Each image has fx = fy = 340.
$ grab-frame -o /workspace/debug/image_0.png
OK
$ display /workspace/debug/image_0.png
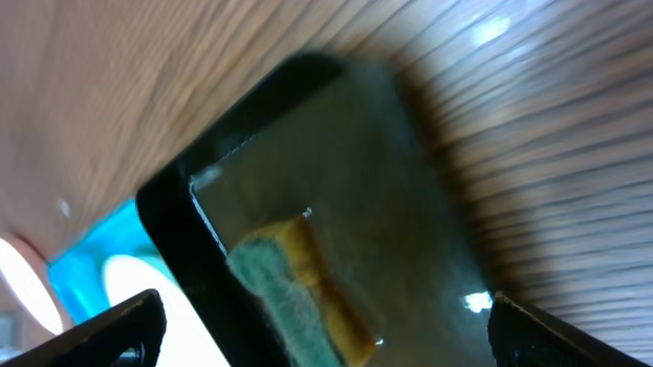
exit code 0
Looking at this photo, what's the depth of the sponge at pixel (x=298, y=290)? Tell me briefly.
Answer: I'd say 191 mm.
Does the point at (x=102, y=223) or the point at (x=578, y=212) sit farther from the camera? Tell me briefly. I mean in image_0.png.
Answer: It would be the point at (x=102, y=223).
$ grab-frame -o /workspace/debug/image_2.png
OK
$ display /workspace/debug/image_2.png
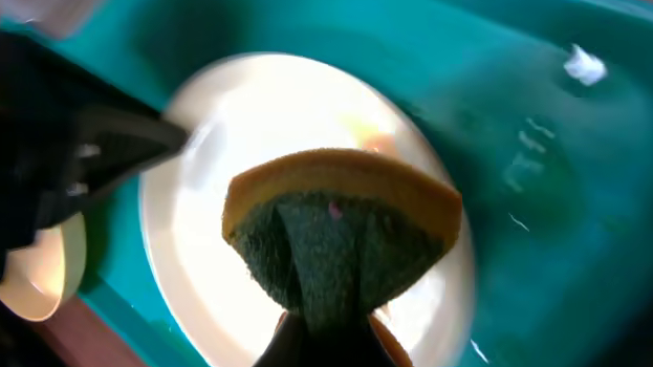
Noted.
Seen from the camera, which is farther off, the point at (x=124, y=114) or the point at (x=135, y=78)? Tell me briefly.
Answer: Looks like the point at (x=135, y=78).
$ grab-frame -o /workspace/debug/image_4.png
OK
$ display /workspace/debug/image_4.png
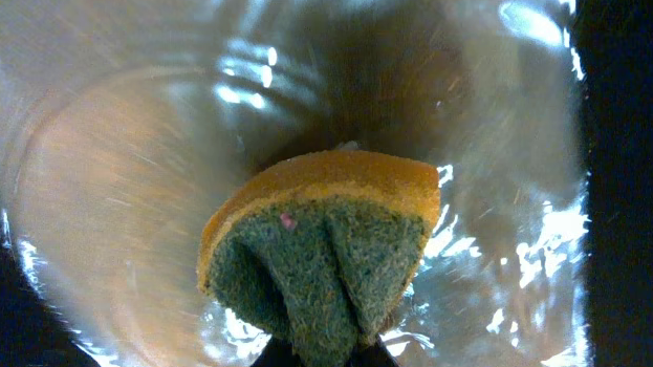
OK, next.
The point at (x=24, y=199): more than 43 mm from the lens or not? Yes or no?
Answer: yes
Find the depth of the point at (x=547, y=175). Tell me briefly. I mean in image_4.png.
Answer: Depth: 100 mm.
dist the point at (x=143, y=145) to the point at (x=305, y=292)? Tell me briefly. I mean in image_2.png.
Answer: Best guess: 138 mm.
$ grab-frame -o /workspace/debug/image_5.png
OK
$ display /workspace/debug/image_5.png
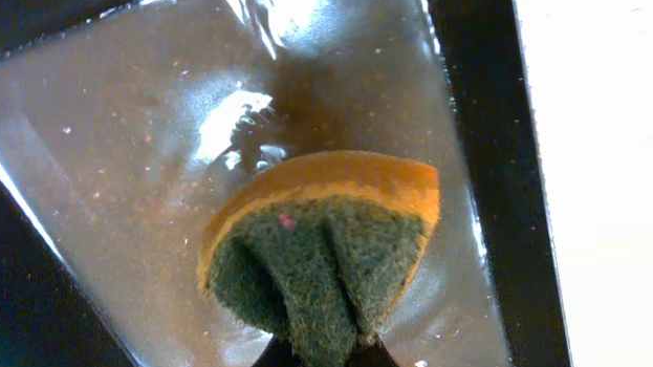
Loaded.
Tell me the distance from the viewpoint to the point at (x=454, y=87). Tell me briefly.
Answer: That's 132 mm.
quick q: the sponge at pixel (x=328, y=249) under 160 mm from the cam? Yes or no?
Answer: yes
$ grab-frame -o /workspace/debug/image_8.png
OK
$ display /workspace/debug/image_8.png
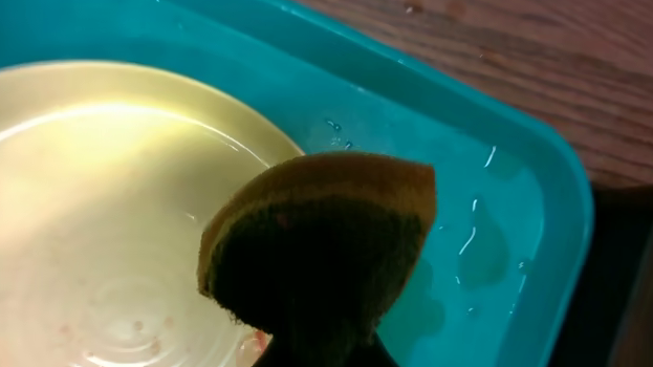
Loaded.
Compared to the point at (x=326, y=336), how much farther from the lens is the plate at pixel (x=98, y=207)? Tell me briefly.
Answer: The plate at pixel (x=98, y=207) is 67 mm farther back.
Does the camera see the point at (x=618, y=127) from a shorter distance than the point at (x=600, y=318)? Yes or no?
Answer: no
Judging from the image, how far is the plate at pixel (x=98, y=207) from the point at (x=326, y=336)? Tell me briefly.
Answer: Looks like 115 mm.
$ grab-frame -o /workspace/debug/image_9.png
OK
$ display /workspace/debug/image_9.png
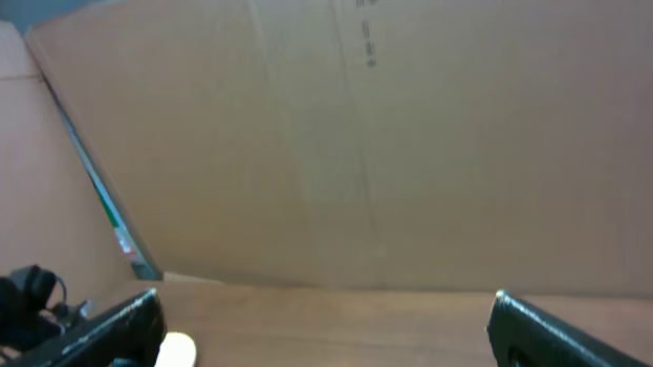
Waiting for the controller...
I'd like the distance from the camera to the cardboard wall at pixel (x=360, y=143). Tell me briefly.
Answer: Estimated at 665 mm.
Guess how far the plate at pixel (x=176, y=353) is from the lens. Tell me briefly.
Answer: The depth is 745 mm.
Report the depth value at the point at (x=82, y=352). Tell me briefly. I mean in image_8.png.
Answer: That's 134 mm.
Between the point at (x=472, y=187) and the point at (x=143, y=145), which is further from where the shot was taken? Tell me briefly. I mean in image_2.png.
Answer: The point at (x=143, y=145) is the more distant one.
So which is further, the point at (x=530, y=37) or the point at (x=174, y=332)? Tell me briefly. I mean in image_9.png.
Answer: Looks like the point at (x=174, y=332).
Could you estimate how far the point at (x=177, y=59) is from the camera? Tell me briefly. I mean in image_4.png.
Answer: Approximately 90 mm.
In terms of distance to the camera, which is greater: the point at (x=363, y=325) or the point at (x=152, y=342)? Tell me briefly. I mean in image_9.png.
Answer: The more distant is the point at (x=363, y=325).
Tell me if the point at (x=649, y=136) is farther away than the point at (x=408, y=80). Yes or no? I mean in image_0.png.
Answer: no
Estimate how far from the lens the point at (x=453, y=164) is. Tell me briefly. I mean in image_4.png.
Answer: Looks like 99 mm.
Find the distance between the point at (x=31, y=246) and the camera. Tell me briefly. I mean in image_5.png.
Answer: That's 134 mm.
